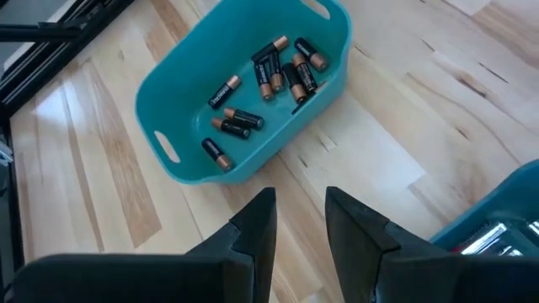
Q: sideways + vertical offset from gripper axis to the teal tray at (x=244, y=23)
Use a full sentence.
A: It's 4.4 centimeters left and 8.6 centimeters up in the gripper's frame.
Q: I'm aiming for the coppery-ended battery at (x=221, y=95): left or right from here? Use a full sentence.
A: To line up with the coppery-ended battery at (x=221, y=95), the gripper must shift left.
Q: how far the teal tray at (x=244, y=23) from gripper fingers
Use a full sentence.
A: Measured at the fingertips, my distance to the teal tray at (x=244, y=23) is 25.7 centimeters.
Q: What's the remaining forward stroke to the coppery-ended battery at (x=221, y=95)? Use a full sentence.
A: The approach-axis offset between the TCP and the coppery-ended battery at (x=221, y=95) is 23.7 centimeters.
